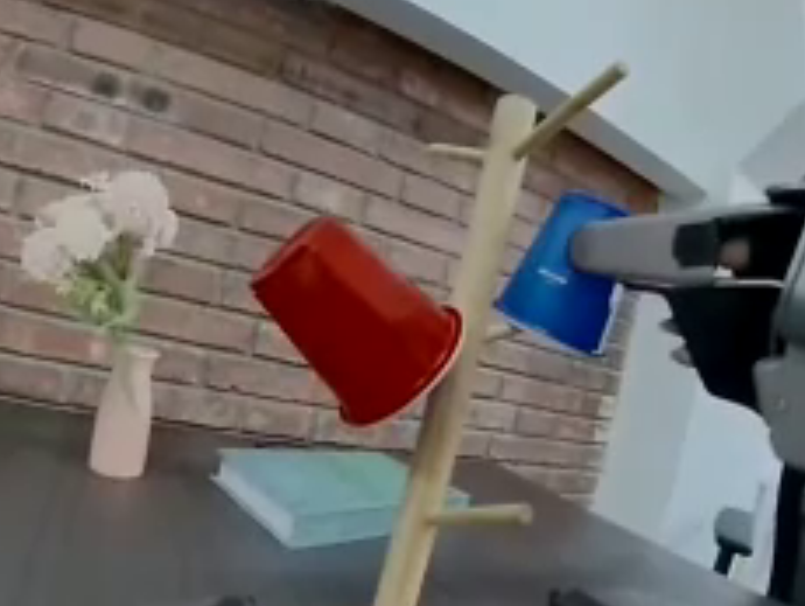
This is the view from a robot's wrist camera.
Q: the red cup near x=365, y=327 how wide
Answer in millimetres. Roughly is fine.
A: 52 millimeters
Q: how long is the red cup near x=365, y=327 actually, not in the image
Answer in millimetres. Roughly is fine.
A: 82 millimeters
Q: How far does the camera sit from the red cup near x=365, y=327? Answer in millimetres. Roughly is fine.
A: 210 millimeters
